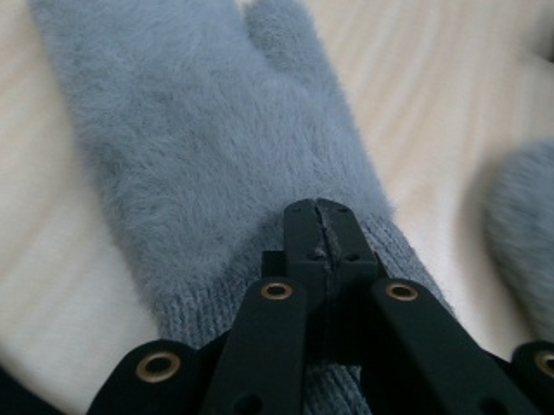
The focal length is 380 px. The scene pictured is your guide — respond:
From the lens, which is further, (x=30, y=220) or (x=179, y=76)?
(x=179, y=76)

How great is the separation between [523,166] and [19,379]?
187mm

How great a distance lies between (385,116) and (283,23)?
0.210ft

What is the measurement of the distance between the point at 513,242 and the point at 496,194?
22 millimetres

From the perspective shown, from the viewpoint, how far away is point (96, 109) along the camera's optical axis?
0.133 m

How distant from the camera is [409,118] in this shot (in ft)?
0.563

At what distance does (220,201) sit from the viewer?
12.0 cm

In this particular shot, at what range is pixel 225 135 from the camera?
0.446 feet

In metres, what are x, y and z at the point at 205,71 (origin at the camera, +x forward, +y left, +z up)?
(0.153, 0.029, 0.055)

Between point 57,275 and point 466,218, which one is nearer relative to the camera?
point 57,275

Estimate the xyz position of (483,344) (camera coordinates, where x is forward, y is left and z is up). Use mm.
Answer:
(130, -72, -48)

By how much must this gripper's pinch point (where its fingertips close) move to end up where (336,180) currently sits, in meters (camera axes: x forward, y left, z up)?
(0.020, -0.010, 0.017)

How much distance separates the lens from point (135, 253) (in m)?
0.104

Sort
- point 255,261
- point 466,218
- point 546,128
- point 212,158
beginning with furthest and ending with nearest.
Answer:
point 546,128
point 466,218
point 212,158
point 255,261

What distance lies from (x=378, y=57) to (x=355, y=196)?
0.303ft

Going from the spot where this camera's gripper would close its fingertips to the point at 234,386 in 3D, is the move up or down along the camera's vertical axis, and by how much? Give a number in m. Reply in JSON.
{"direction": "down", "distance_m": 0.017}

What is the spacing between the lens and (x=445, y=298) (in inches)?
5.29

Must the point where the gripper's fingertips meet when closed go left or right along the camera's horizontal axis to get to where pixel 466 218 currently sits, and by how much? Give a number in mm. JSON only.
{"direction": "right", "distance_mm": 66}

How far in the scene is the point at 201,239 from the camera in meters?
0.110

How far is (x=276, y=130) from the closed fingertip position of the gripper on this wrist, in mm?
47

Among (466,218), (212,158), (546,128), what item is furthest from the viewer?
(546,128)

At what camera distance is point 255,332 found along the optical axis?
0.061 metres

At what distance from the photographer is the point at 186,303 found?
97 millimetres

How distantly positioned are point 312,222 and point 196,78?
8.6 centimetres

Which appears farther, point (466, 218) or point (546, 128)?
point (546, 128)

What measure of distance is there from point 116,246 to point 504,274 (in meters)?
0.140

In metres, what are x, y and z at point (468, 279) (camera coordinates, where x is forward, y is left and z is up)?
(0.140, -0.072, -0.027)
